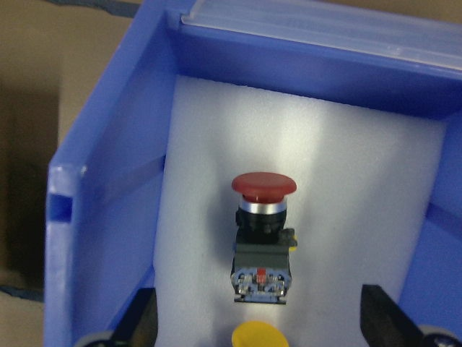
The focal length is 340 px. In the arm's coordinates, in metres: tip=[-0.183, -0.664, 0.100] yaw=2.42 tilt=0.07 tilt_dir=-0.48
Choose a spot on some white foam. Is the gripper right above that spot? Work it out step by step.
White foam: pixel (362, 165)
Going straight down, the gripper lands at: (256, 261)
Error right in the picture ~ 0.068 m
Error up in the picture ~ 0.053 m
Picture right, in the arm's axes = (cos(yaw), sin(yaw)) = (cos(2.42), sin(2.42)) = (-0.751, 0.661)
Picture up, in the arm's axes = (-sin(yaw), cos(yaw)) = (-0.661, -0.751)
Move = error right * picture right + error up * picture up = 0.068 * (-0.751, 0.661) + 0.053 * (-0.661, -0.751) = (-0.086, 0.005) m
New position = tip + move = (-0.183, -0.664) + (-0.086, 0.005) = (-0.269, -0.659) m
Length of the move = sqrt((-0.086)**2 + 0.005**2) = 0.086 m
Lined up (within 0.02 m)? 0.086 >= 0.02, so no
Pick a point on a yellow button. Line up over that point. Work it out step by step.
Yellow button: pixel (250, 334)
Going straight down, the gripper lands at: (256, 261)
Error right in the picture ~ -0.005 m
Error up in the picture ~ -0.060 m
Picture right, in the arm's axes = (cos(yaw), sin(yaw)) = (cos(2.42), sin(2.42)) = (-0.751, 0.661)
Picture up, in the arm's axes = (-sin(yaw), cos(yaw)) = (-0.661, -0.751)
Move = error right * picture right + error up * picture up = -0.005 * (-0.751, 0.661) + (-0.060) * (-0.661, -0.751) = (0.043, 0.042) m
New position = tip + move = (-0.183, -0.664) + (0.043, 0.042) = (-0.140, -0.622) m
Length of the move = sqrt(0.043**2 + 0.042**2) = 0.060 m
Lined up to begin with (within 0.02 m)? 0.060 >= 0.02, so no
